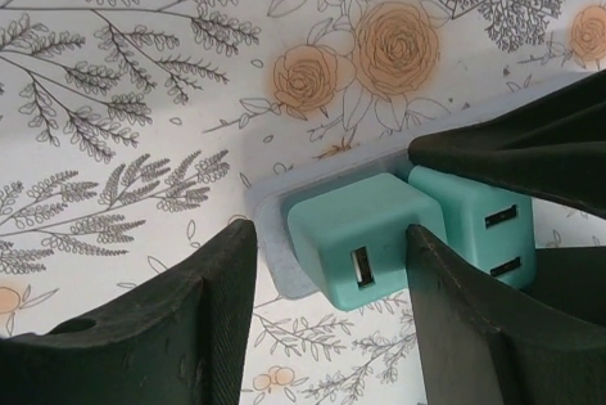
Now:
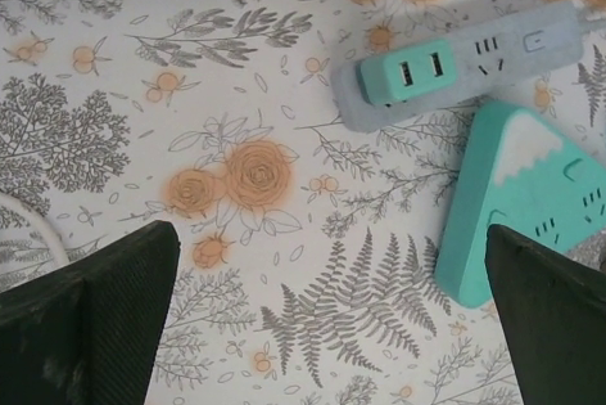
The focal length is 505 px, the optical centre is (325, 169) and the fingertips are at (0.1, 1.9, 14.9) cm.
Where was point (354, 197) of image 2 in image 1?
[319, 383]
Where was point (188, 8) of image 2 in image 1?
[12, 181]
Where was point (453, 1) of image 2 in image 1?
[448, 87]
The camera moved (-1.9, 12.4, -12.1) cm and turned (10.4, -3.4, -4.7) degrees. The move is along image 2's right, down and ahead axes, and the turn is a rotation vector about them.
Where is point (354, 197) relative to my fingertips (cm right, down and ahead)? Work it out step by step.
Match in image 1: (319, 383)
Lens distortion: small
Without the rotation = (319, 383) rotated by (-10.4, 3.4, 4.7) degrees = (327, 501)
Disparity in y = 501 - 197 = 304 px
Pixels from centre = 501 - 169 = 332 px
Depth = (focal length * move down - pixels from centre * move ahead) / disparity = (505 * 12.4 - 332 * (-12.1)) / 304 = (6262 - (-4017.2)) / 304 = 10279.2 / 304 = 33.8 cm
Right of the camera = (x - centre x) * depth / focal length = (354 - 325) * 33.8 / 505 = 1.9 cm
Down from the camera = (y - centre y) * depth / focal length = (197 - 169) * 33.8 / 505 = 1.9 cm
Offset = (right, down, depth) - fingertips = (1.9, 1.9, 33.8) - (0.1, 1.9, 14.9) = (1.8, 0.0, 18.9) cm
Between the fingers? no
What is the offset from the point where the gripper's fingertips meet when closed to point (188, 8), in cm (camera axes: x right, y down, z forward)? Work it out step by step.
Match in image 1: (12, 181)
Lens distortion: small
Without the rotation = (12, 181) rotated by (-10.4, 3.4, 4.7) degrees = (44, 248)
Disparity in y = 248 - 8 = 240 px
Pixels from centre = 248 - 169 = 79 px
Depth = (focal length * move down - pixels from centre * move ahead) / disparity = (505 * 12.4 - 79 * (-12.1)) / 240 = (6262 - (-955.9)) / 240 = 7217.9 / 240 = 30.1 cm
Right of the camera = (x - centre x) * depth / focal length = (188 - 325) * 30.1 / 505 = -8.2 cm
Down from the camera = (y - centre y) * depth / focal length = (8 - 169) * 30.1 / 505 = -9.6 cm
Offset = (right, down, depth) - fingertips = (-8.2, -9.6, 30.1) - (0.1, 1.9, 14.9) = (-8.3, -11.5, 15.2) cm
Between the fingers? no
